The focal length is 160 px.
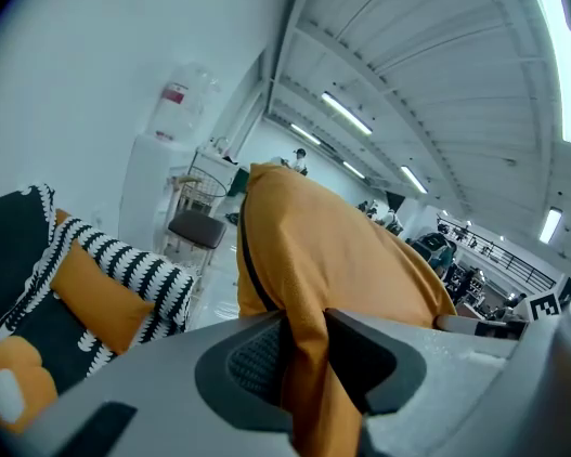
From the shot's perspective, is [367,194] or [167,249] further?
[367,194]

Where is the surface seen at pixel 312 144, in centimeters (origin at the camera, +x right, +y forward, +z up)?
(82.7, 493.2, 273.7)

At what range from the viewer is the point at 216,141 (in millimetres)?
2221

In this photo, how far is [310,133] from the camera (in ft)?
15.770

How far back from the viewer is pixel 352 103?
2641 millimetres

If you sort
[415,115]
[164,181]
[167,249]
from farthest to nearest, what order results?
1. [415,115]
2. [167,249]
3. [164,181]

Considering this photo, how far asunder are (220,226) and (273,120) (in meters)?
4.990

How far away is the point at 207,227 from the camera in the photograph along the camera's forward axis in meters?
1.138

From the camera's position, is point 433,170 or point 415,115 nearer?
point 415,115

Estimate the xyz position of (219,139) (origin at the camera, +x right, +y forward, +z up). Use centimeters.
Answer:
(-99.5, 220.2, 129.8)

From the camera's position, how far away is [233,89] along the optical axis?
169.5 cm

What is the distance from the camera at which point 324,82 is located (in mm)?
2499

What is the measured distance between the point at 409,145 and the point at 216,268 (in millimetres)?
4063

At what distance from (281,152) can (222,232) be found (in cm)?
471.2

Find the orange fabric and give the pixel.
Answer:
[308, 354]

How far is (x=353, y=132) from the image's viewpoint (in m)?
3.594

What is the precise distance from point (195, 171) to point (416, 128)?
3.355 m

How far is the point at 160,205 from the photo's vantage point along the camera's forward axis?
3.068ft
